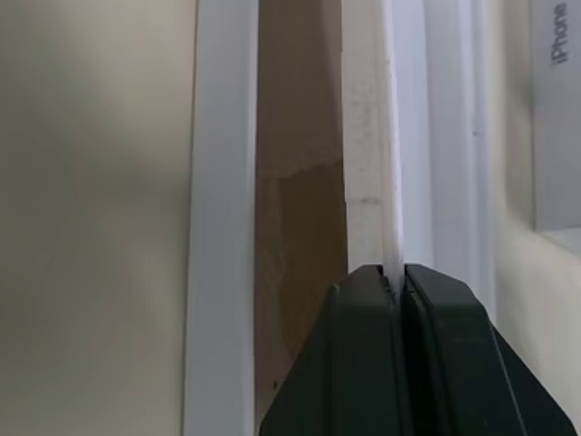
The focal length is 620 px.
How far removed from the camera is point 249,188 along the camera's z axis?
5.15 inches

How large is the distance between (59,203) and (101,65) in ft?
0.09

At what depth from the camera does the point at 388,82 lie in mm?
104

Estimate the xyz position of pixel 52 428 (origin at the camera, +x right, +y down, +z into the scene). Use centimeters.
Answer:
(-4.0, 3.6, 10.6)

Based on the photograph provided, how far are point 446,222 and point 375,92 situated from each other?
0.218 ft

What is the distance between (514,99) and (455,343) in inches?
9.10

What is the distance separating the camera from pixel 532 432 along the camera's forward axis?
0.202 feet

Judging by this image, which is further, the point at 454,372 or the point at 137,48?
the point at 137,48

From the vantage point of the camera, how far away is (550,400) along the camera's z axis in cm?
6.6

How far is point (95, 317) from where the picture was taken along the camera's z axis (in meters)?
0.11

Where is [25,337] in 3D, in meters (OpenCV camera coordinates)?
(-0.044, 0.020, 0.105)

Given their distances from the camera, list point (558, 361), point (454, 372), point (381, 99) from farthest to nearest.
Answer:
1. point (558, 361)
2. point (381, 99)
3. point (454, 372)

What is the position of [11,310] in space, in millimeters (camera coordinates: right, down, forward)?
(-45, 15, 104)

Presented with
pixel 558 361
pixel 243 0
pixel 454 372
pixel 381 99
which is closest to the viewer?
pixel 454 372

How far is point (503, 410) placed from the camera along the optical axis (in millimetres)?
61

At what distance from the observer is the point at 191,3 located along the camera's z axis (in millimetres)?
135

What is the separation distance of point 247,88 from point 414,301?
72 mm

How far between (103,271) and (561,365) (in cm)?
22.8

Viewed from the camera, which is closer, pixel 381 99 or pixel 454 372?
pixel 454 372

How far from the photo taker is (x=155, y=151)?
0.12m

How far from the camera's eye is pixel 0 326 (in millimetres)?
102
